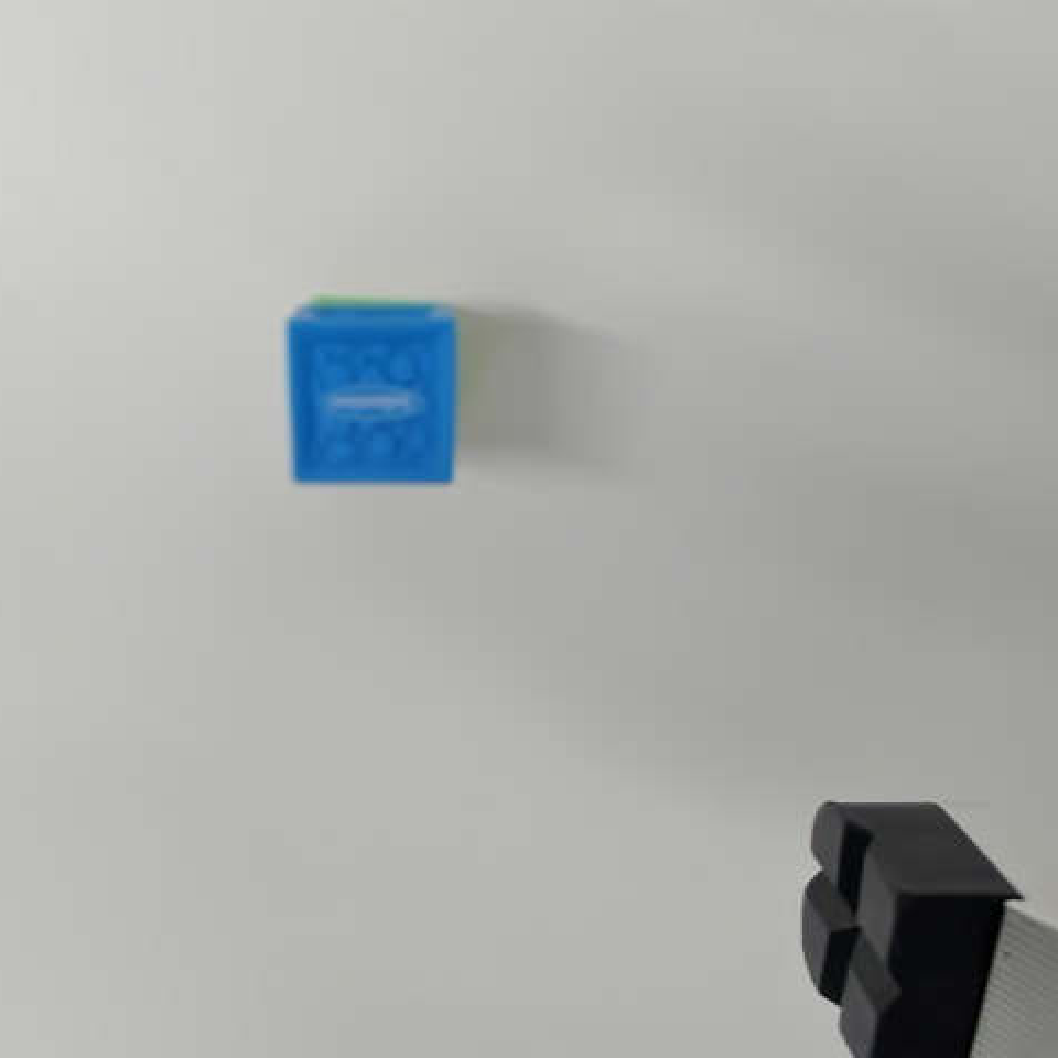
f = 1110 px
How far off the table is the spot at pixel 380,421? It's 102 millimeters up.
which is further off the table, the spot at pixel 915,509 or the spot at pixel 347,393 It's the spot at pixel 347,393.
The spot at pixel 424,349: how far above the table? It's 101 millimeters up.
